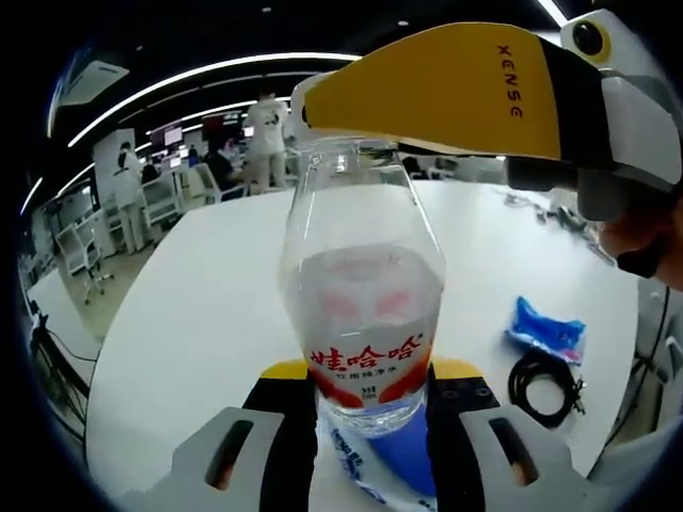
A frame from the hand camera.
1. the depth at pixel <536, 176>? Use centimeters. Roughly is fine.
~7 cm
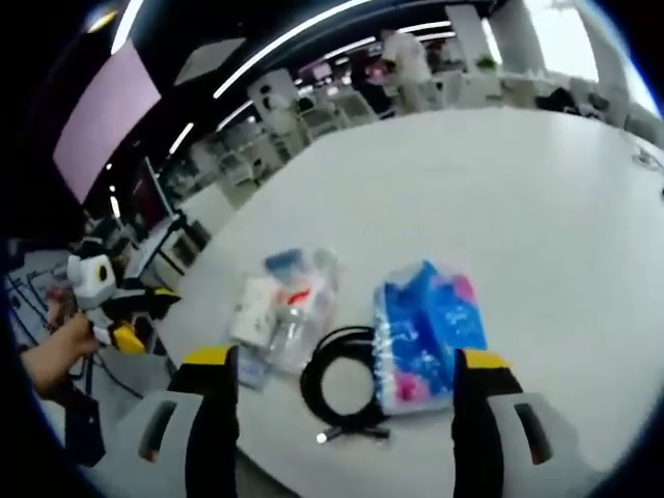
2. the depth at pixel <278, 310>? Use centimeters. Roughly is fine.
~24 cm
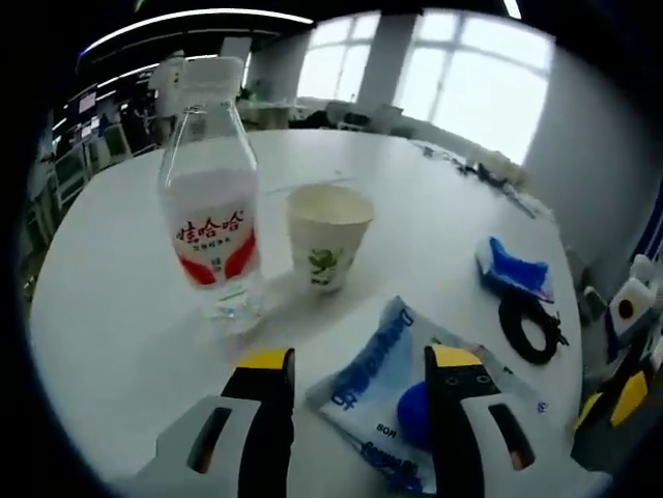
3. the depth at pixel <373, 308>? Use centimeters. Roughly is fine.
~20 cm
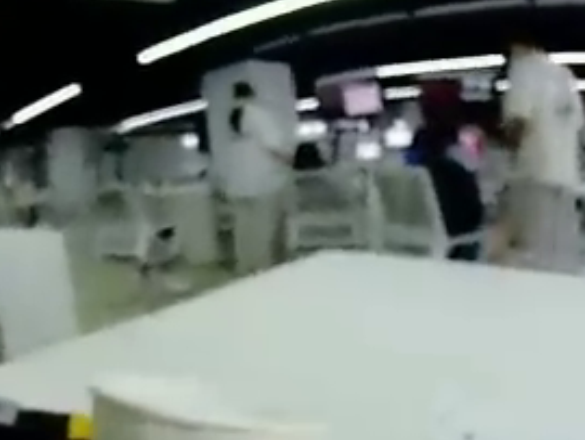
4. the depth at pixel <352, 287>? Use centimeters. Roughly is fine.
~78 cm
